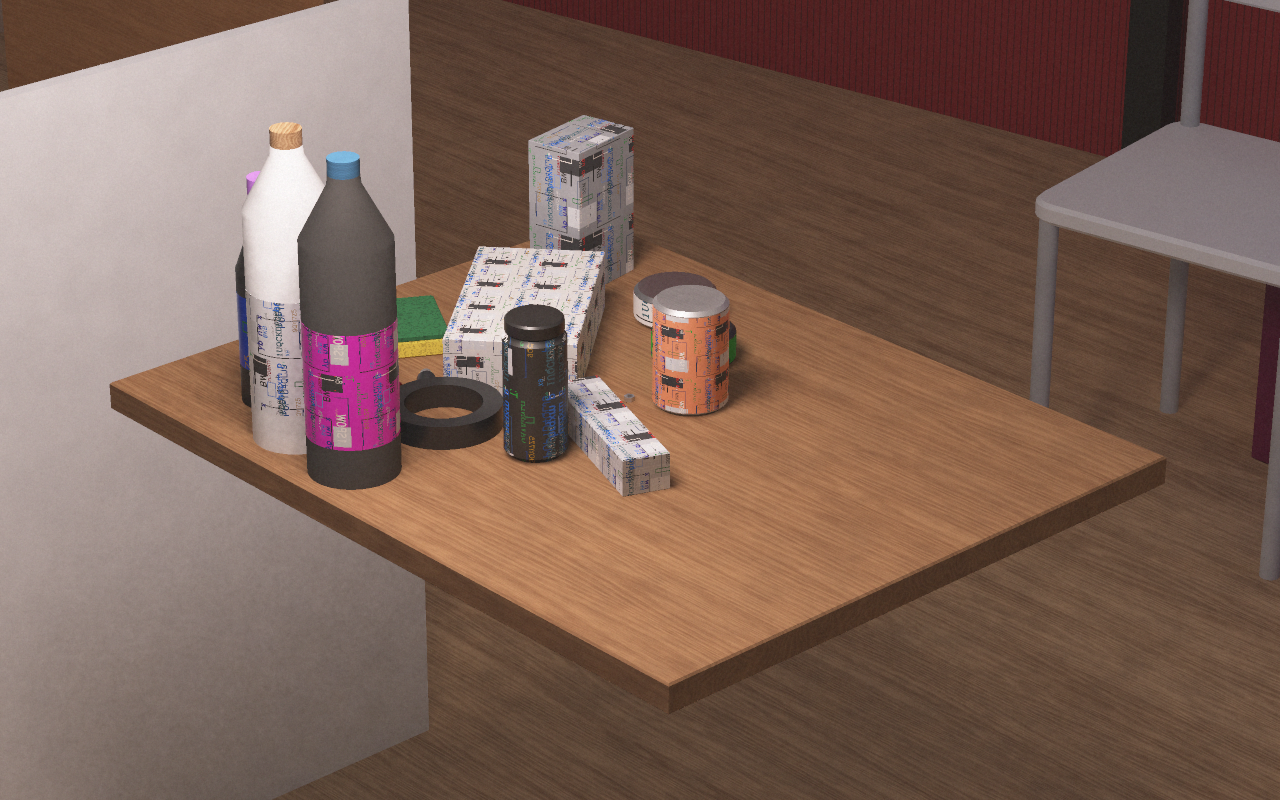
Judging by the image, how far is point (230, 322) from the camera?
390.8 cm

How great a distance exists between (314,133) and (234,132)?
0.374ft

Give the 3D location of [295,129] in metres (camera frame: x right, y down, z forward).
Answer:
(-0.315, -0.247, 3.147)

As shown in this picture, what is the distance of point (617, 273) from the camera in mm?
3624

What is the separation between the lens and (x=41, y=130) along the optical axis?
364.4cm

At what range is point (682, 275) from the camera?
139.58 inches

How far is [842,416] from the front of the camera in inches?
130.71

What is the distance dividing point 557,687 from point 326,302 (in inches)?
56.32

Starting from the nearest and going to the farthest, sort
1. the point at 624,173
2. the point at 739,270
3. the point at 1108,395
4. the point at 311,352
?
1. the point at 311,352
2. the point at 624,173
3. the point at 1108,395
4. the point at 739,270

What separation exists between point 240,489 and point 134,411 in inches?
25.05

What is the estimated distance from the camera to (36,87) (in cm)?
363.0

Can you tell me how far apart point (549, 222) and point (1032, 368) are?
1.437m

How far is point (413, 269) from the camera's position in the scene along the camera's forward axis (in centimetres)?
407.5

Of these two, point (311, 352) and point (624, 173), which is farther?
point (624, 173)

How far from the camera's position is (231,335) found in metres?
3.915

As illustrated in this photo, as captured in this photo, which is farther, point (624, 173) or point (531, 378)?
point (624, 173)

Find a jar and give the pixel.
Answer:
(535, 383)

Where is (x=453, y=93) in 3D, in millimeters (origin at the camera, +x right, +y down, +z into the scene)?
(-350, -576, 6468)

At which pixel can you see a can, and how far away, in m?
(690, 350), 3.285 m
